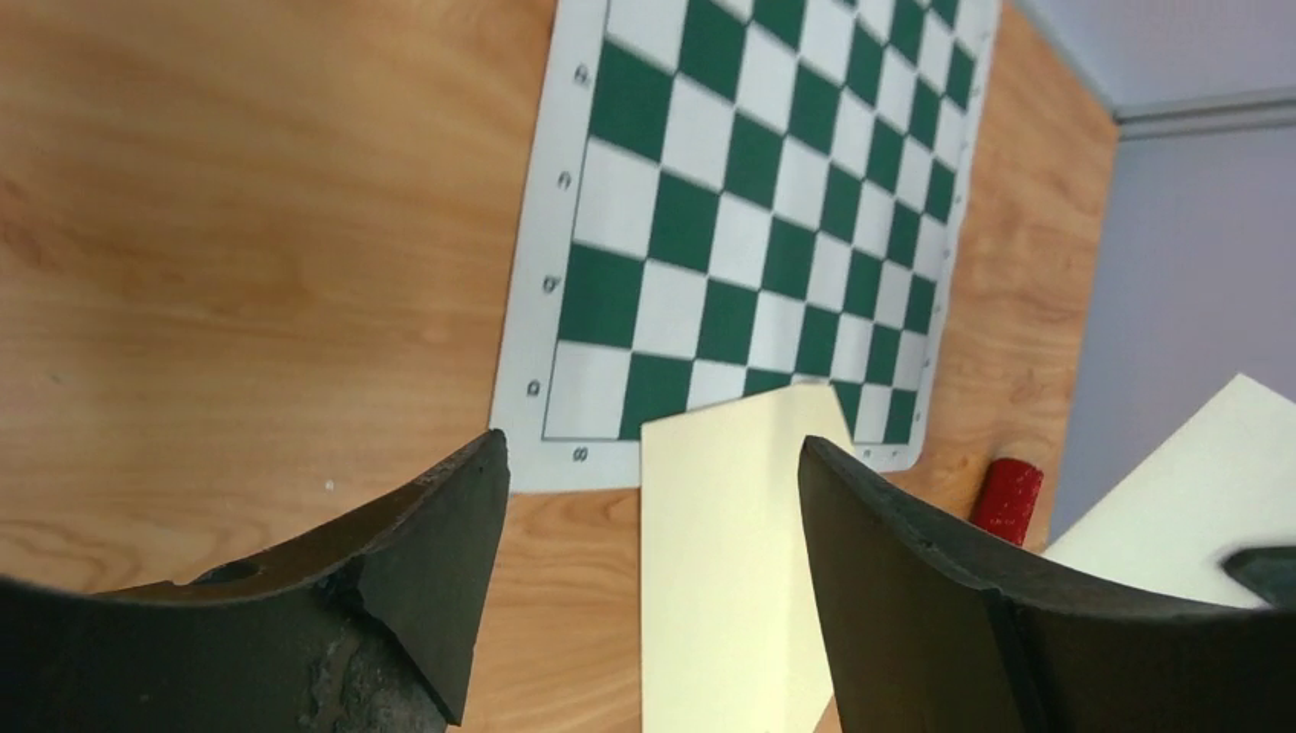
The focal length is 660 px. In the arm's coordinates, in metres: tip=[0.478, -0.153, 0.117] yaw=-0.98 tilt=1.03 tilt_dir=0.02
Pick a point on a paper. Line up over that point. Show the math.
Paper: at (735, 660)
Spot straight below the gripper: (458, 403)
Offset right in the picture ≈ 0.161 m
Offset up in the picture ≈ -0.151 m
Picture right, in the arm's axes = (cos(yaw), sin(yaw)) = (cos(-0.98), sin(-0.98)) = (0.557, -0.830)
Picture up, in the arm's axes = (-sin(yaw), cos(yaw)) = (0.830, 0.557)
Move = offset right × picture right + offset up × picture up = 0.161 × (0.557, -0.830) + (-0.151) × (0.830, 0.557) = (-0.036, -0.218) m
Goal = tip + move = (0.478, -0.153) + (-0.036, -0.218) = (0.442, -0.371) m
Distance to move = √((-0.036)² + (-0.218)²) = 0.221 m
Lined up before moving (within 0.02 m)? 0.221 ≥ 0.02, so no
